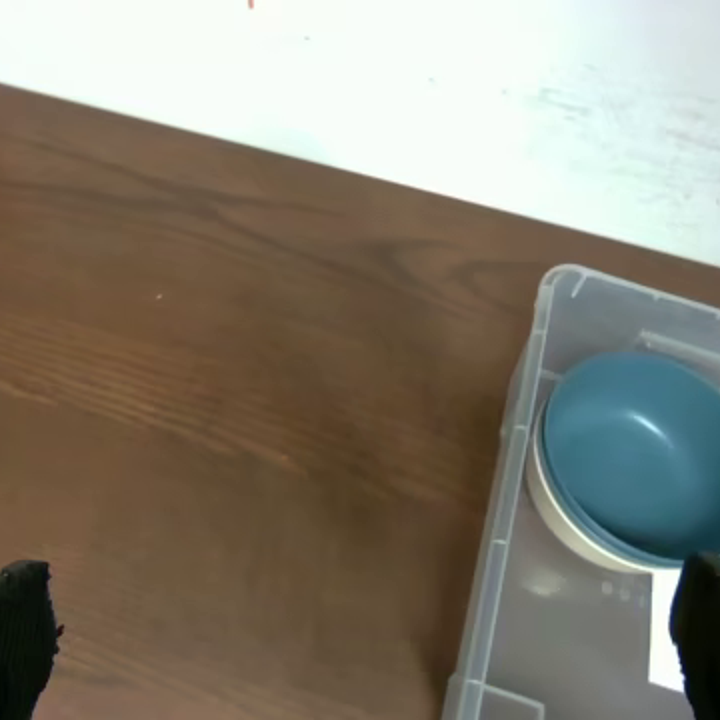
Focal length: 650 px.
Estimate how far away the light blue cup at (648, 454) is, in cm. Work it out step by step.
Physical size ≈ 16.0 cm
Edge pixels: (648, 355), (648, 571)
Size in pixels = 571 − 355 = 216 px
Depth = focal length × physical size / size in pixels = 650 × 16.0 / 216 = 48.1 cm
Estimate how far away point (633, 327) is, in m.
0.50
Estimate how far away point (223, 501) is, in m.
0.52
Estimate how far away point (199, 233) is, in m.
0.66
